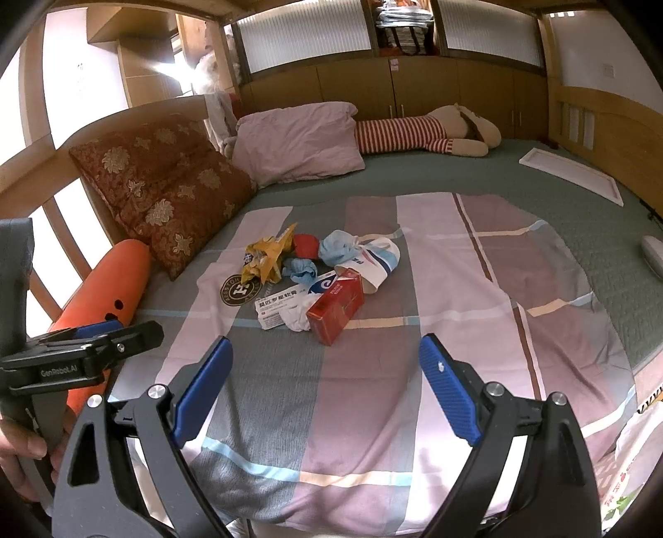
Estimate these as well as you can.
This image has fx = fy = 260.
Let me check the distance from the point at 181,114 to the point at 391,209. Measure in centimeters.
Approximately 78.4 cm
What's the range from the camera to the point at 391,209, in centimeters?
Approximately 56.9 cm
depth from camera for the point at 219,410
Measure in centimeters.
Approximately 26.0 cm
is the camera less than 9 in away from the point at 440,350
Yes
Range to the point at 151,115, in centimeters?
Approximately 55.3 cm
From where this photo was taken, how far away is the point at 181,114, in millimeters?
Approximately 669 mm
